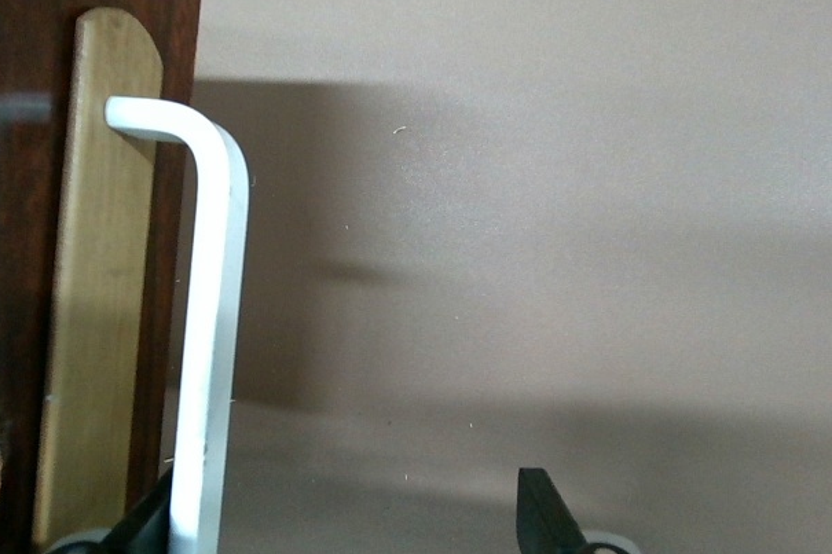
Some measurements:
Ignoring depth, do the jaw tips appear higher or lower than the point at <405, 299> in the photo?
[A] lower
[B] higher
A
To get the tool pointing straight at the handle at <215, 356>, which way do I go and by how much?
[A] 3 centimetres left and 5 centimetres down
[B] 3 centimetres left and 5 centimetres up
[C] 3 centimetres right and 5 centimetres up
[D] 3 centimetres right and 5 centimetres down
B
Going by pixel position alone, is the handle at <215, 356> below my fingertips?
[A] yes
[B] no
B
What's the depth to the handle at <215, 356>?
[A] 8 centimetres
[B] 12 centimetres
B
